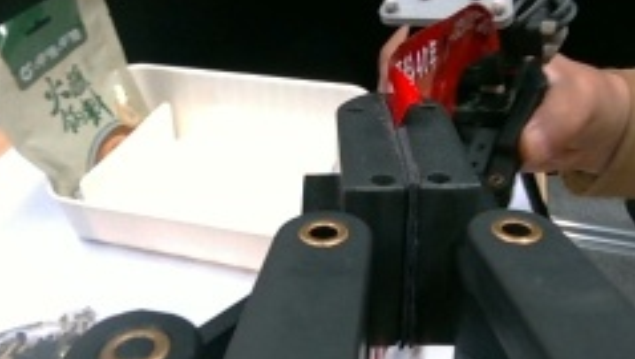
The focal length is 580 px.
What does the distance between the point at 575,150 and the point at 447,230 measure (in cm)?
27.8

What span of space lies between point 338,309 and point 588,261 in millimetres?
32

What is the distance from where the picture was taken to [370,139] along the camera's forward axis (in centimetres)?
10.0

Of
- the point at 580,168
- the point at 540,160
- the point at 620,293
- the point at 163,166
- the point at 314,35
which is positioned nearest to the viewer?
the point at 620,293

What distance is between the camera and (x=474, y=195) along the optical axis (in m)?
0.08

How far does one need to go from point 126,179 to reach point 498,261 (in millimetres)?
447

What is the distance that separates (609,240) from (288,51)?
1.00m

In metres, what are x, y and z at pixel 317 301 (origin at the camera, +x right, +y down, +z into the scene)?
(0.000, 0.014, 0.065)

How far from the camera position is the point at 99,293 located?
1.411 feet

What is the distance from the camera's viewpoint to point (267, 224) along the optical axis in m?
0.47

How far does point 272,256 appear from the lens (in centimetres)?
7.3

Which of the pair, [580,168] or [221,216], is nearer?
[580,168]

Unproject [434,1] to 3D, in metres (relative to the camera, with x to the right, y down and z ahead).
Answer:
(0.050, -0.075, 0.240)

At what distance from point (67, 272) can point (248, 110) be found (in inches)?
7.62

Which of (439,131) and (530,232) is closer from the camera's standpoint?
(530,232)

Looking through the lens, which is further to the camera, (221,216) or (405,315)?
(221,216)

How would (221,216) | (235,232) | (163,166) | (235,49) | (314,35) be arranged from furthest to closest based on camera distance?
1. (235,49)
2. (314,35)
3. (163,166)
4. (221,216)
5. (235,232)

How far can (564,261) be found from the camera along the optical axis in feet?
0.23

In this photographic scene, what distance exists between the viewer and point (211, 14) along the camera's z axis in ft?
3.36

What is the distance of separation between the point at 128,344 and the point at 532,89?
0.775ft

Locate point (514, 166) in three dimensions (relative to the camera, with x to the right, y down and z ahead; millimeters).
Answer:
(86, -6, 247)

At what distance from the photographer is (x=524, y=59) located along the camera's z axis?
26.3cm

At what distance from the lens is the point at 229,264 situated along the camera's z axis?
1.425 ft
